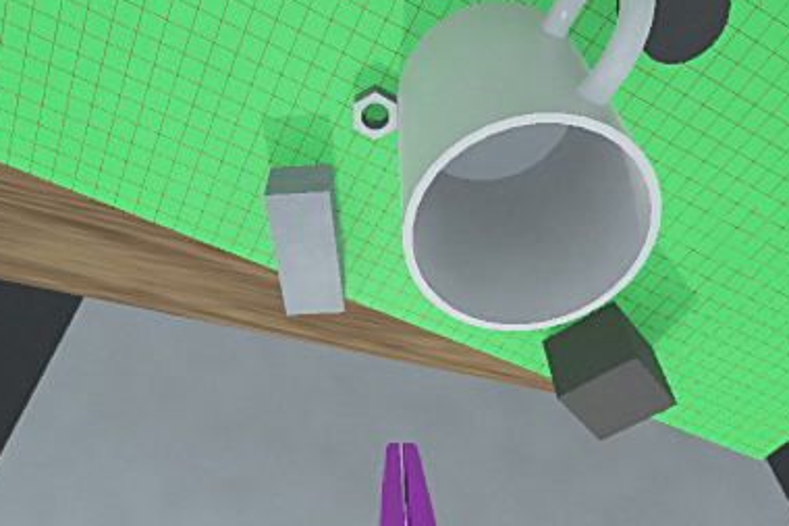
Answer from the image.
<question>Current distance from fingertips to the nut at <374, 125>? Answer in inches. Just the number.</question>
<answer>8.2</answer>
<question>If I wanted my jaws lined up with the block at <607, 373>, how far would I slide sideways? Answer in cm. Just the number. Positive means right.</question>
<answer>12.0</answer>
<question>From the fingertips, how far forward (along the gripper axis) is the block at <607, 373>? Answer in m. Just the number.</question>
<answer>0.163</answer>
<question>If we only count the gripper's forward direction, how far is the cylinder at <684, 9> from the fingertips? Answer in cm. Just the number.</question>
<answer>17.8</answer>
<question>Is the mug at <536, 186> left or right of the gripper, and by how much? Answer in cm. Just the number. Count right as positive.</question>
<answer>7.3</answer>
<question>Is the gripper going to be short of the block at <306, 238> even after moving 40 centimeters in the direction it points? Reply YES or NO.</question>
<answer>NO</answer>
